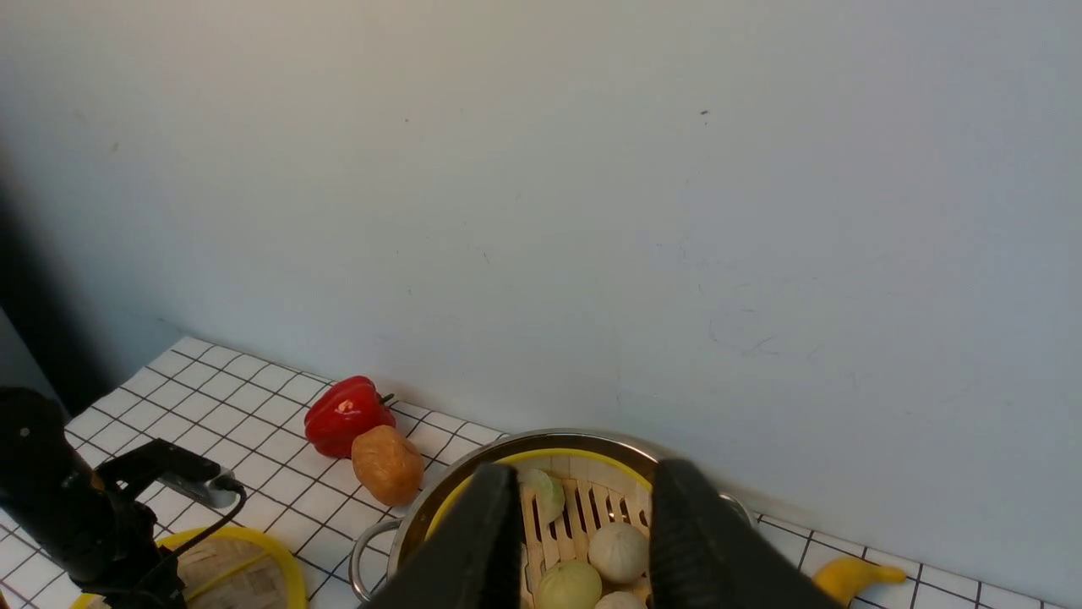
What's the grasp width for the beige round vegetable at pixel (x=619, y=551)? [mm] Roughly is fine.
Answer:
approx. 46 millimetres
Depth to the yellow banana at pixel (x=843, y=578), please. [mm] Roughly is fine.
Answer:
approx. 656 millimetres
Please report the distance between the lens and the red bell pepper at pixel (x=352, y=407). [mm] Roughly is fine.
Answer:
approx. 816 millimetres
